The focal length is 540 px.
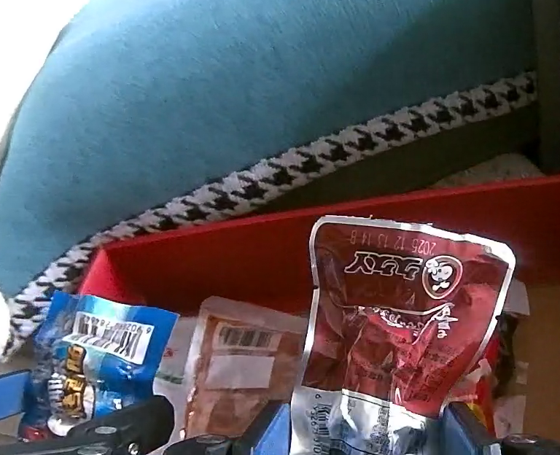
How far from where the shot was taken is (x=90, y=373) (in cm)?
19.6

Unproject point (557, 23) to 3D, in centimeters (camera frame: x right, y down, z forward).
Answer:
(15.9, -12.8, 28.0)

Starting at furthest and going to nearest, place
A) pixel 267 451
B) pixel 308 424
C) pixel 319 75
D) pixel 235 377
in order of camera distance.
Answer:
pixel 319 75
pixel 235 377
pixel 308 424
pixel 267 451

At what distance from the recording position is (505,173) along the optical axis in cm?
34.4

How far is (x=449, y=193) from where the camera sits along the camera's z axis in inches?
9.71

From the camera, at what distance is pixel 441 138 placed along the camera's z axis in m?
0.325

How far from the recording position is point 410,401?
12.7 cm

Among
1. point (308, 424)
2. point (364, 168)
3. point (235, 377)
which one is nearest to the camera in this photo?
point (308, 424)

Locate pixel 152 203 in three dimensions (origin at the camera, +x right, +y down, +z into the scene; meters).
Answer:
(-0.073, -0.015, 0.303)

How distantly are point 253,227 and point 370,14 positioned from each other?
13.1 centimetres

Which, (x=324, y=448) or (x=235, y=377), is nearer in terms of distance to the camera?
(x=324, y=448)

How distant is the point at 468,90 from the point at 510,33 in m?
0.045

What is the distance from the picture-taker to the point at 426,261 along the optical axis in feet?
0.457

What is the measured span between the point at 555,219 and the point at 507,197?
29 mm

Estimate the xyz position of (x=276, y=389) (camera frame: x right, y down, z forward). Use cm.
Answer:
(-0.3, 7.4, 24.5)

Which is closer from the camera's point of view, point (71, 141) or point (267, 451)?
point (267, 451)

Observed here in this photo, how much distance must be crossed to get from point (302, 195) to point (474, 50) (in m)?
0.132

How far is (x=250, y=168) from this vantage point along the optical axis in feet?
0.985

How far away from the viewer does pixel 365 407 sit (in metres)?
0.128

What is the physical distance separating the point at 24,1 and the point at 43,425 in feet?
1.108

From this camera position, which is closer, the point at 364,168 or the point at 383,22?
the point at 383,22

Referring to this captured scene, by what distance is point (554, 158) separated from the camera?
0.350m

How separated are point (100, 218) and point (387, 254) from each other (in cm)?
20.9
